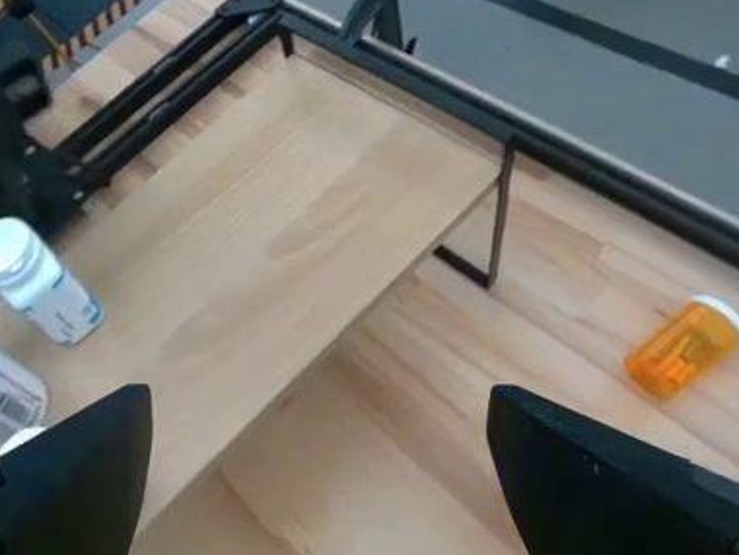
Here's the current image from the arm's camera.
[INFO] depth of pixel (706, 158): 157.6 cm
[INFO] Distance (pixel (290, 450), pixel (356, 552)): 9.0 cm
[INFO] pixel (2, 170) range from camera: 37.2 cm
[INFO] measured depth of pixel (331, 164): 43.9 cm
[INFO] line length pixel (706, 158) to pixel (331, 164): 139.3 cm
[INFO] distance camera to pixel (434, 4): 195.7 cm
